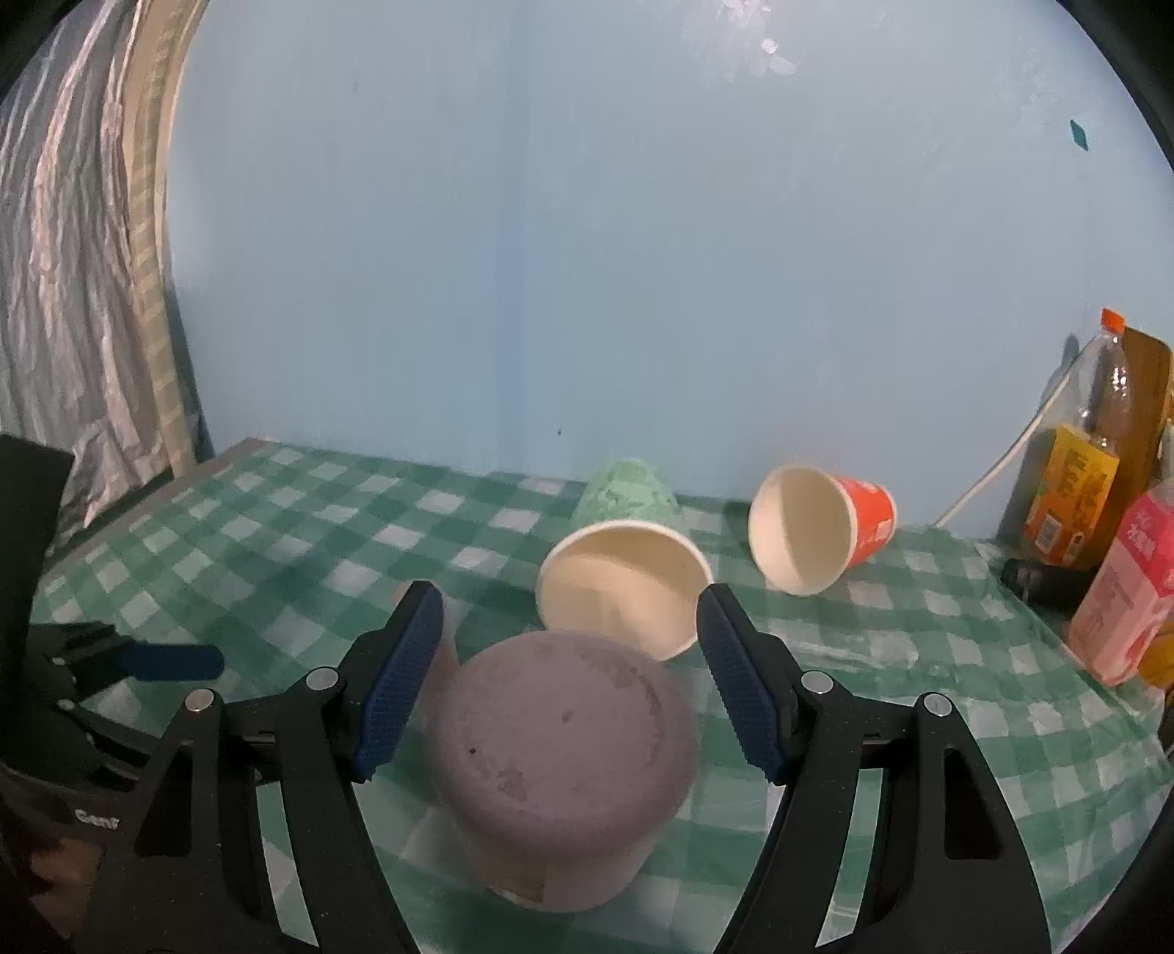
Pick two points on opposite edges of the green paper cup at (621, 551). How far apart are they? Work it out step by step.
Actual size ≈ 6.9 cm
Edges: (566, 536), (712, 578)
Apparent size = sqrt((712 - 566)^2 + (578 - 536)^2) = 152 px
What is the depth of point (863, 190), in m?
0.237
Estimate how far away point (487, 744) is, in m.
0.086
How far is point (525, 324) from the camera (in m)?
0.351
